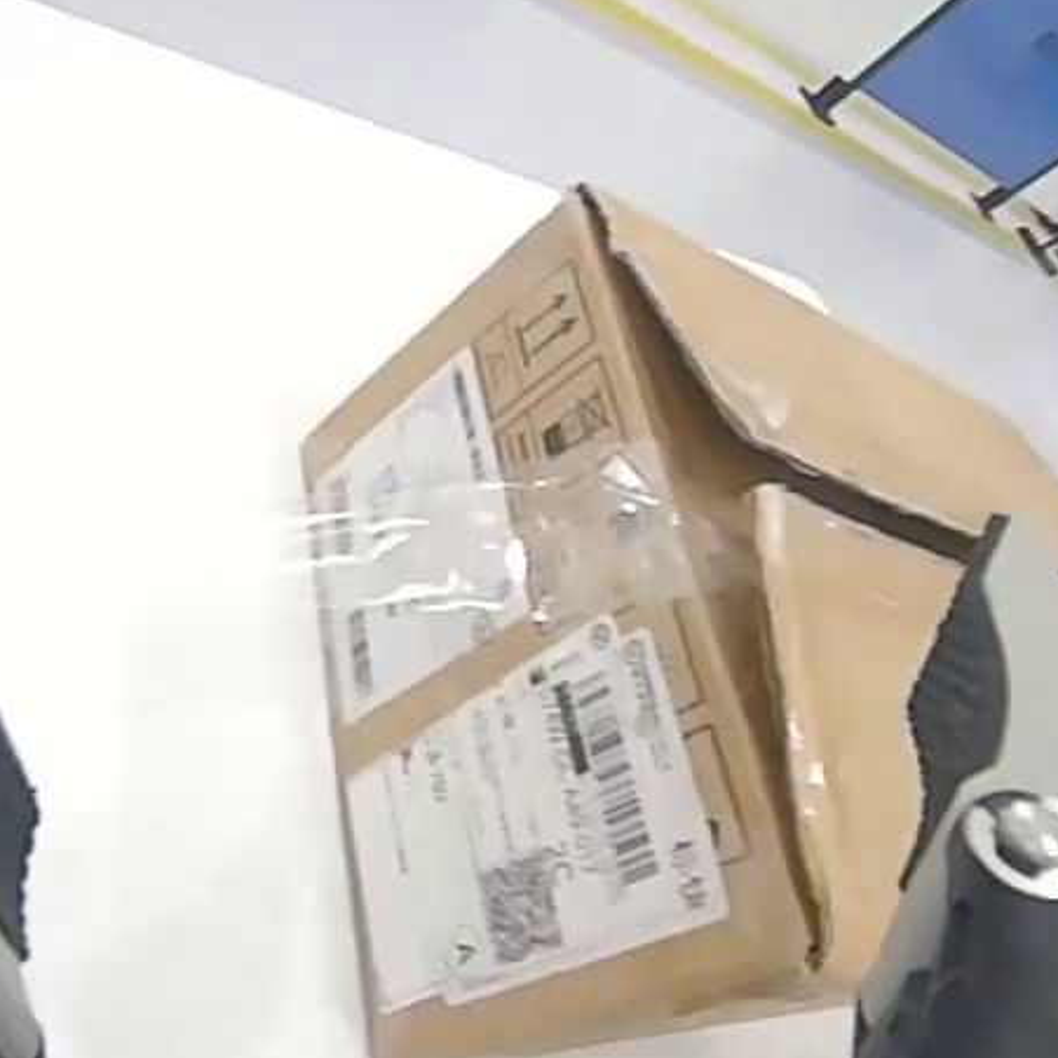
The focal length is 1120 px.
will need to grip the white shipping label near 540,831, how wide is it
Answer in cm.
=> 7.9
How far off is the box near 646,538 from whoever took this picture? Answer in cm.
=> 30.2
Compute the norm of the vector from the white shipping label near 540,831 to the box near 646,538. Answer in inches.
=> 3.4
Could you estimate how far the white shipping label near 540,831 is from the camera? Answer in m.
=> 0.305
